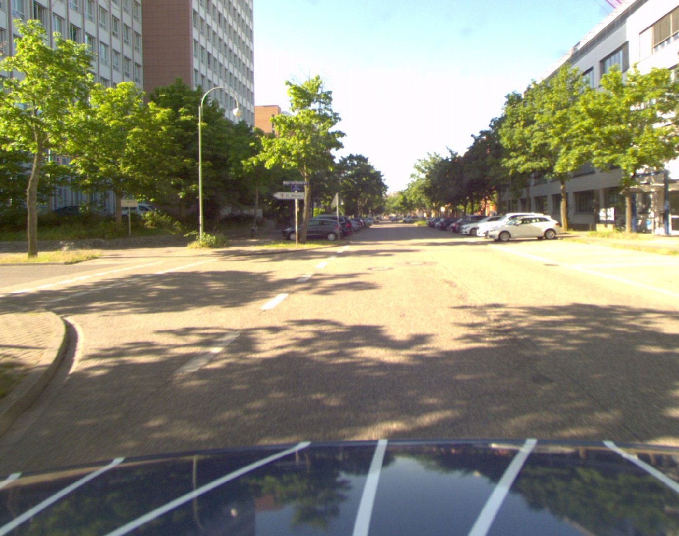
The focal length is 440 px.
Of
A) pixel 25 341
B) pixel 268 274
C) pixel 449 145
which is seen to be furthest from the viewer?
pixel 449 145

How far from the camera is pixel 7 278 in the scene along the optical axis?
49.6 ft

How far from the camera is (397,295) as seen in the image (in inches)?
365

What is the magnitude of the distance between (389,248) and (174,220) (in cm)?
1502

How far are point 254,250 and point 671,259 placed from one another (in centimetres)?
1733

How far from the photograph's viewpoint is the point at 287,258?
59.2 ft

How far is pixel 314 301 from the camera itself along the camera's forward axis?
29.2 ft

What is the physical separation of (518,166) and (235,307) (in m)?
25.4

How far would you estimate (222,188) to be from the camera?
3058cm

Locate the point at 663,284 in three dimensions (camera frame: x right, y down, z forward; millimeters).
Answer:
(7276, 387, 9232)

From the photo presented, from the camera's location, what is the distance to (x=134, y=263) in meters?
18.5

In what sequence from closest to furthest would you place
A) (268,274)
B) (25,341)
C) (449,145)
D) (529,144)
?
(25,341) → (268,274) → (529,144) → (449,145)

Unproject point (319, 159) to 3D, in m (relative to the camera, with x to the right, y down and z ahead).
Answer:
(-0.89, -5.63, 22.43)

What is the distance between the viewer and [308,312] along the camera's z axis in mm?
7900

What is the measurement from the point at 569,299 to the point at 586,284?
2046 millimetres

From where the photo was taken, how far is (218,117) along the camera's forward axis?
97.1ft

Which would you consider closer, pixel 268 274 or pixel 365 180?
pixel 268 274

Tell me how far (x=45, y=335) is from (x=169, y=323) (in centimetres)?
161

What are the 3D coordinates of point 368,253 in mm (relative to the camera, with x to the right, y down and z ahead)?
(1393, -693, 19492)

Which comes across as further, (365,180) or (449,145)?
(365,180)

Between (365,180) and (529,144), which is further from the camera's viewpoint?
(365,180)

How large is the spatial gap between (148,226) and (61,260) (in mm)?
10584

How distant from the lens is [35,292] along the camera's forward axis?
12.0 m
